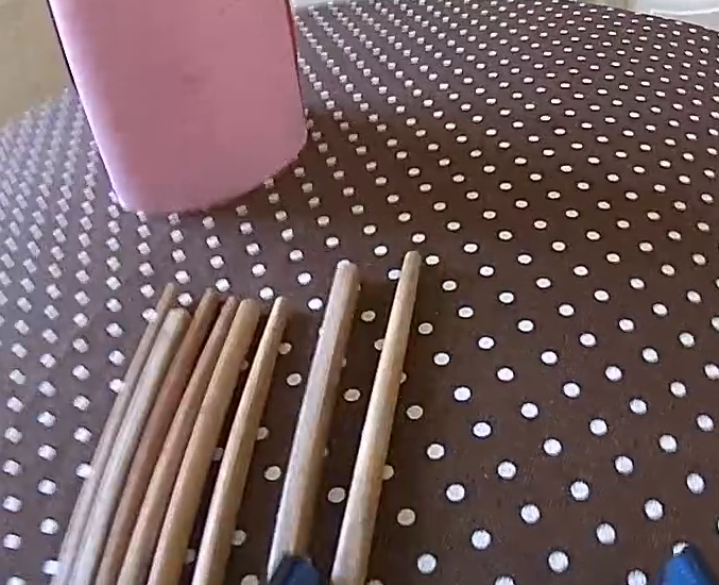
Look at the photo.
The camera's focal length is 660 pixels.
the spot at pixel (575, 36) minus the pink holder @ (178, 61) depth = 4 inches
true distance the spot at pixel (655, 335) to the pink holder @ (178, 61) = 7 inches
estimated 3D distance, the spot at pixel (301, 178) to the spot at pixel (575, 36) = 7 inches
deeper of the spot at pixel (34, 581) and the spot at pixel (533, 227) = the spot at pixel (533, 227)
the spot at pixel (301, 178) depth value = 9 inches
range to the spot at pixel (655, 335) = 6 inches
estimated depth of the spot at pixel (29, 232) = 10 inches
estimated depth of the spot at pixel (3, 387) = 7 inches
